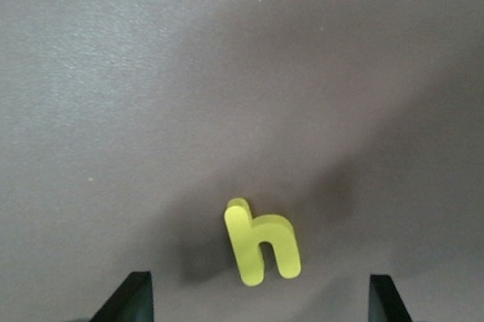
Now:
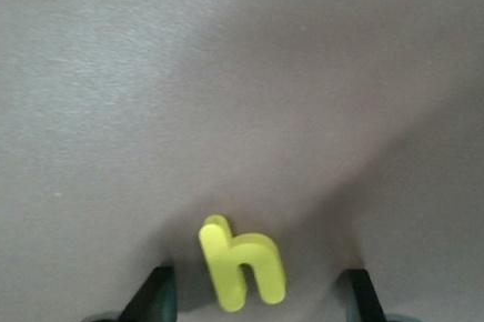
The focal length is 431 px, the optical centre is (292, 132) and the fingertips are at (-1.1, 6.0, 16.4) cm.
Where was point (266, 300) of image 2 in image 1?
[284, 275]
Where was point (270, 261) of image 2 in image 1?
[289, 240]
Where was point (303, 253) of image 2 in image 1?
[317, 230]
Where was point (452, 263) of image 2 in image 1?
[448, 240]
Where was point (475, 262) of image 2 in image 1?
[469, 239]
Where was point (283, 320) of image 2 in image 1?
[297, 290]
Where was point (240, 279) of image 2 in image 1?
[260, 256]
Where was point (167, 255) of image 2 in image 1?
[185, 231]
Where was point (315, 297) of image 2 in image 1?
[327, 270]
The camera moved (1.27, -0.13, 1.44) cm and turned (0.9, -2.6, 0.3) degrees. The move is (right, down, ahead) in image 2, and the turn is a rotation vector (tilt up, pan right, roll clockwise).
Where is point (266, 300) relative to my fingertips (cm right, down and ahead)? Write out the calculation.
Match in image 1: (284, 275)
Lens distortion: small
With the camera's turn undone = (284, 275) rotated by (-0.9, 2.6, -0.3) degrees = (304, 283)
Disparity in x = 304 - 266 = 38 px
Pixels from centre = 304 - 292 = 12 px
Depth = (focal length * move right - pixels from centre * move ahead) / disparity = (431 * 1.27 - 12 * 1.44) / 38 = (547.37 - 17.28) / 38 = 530.09 / 38 = 13.9 cm
Right of the camera = (x - centre x) * depth / focal length = (266 - 292) * 13.9 / 431 = -0.8 cm
Down from the camera = (y - centre y) * depth / focal length = (300 - 132) * 13.9 / 431 = 5.4 cm
From the fingertips = (right, down, depth) - fingertips = (-0.8, 5.4, 13.9) - (-1.1, 6.0, 16.4) = (0.3, -0.6, -2.5) cm
If I closed now, would that point be between the fingertips? yes
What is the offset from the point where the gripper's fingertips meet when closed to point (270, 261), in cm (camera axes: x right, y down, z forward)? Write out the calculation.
Match in image 1: (289, 240)
Lens distortion: small
With the camera's turn undone = (289, 240) rotated by (-0.9, 2.6, -0.3) degrees = (309, 247)
Disparity in x = 309 - 270 = 39 px
Pixels from centre = 309 - 292 = 17 px
Depth = (focal length * move right - pixels from centre * move ahead) / disparity = (431 * 1.27 - 17 * 1.44) / 39 = (547.37 - 24.48) / 39 = 522.89 / 39 = 13.4 cm
Right of the camera = (x - centre x) * depth / focal length = (270 - 292) * 13.4 / 431 = -0.7 cm
Down from the camera = (y - centre y) * depth / focal length = (261 - 132) * 13.4 / 431 = 4.0 cm
From the fingertips = (right, down, depth) - fingertips = (-0.7, 4.0, 13.4) - (-1.1, 6.0, 16.4) = (0.4, -2.0, -3.0) cm
If I closed now, would that point be between the fingertips? no
